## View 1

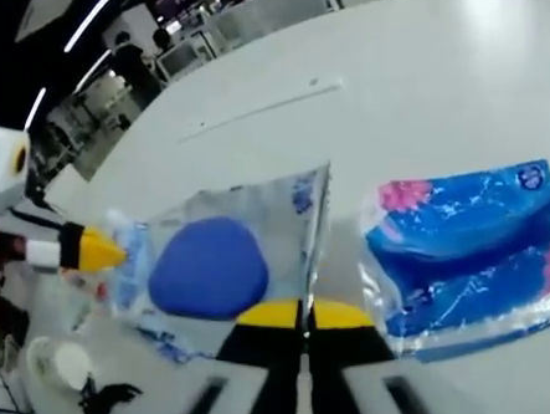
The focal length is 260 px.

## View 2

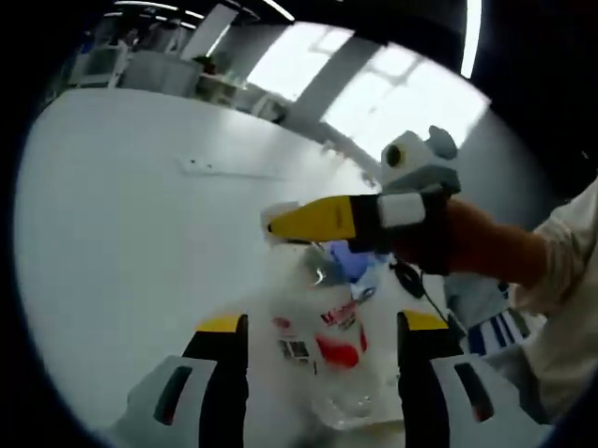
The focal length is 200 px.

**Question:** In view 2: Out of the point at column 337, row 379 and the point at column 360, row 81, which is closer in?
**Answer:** The point at column 337, row 379 is closer to the camera.

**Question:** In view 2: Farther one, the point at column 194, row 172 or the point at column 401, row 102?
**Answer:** The point at column 401, row 102 is further away.

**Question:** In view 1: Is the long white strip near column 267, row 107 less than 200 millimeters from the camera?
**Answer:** no

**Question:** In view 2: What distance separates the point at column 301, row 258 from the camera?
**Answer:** The depth is 276 millimeters.

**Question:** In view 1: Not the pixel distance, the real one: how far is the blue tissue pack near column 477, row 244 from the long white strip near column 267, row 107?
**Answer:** Just about 314 millimeters.

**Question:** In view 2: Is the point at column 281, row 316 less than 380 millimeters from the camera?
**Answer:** yes

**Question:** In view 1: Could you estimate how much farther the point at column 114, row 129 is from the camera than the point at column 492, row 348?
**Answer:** Roughly 3994 millimeters farther from the camera.

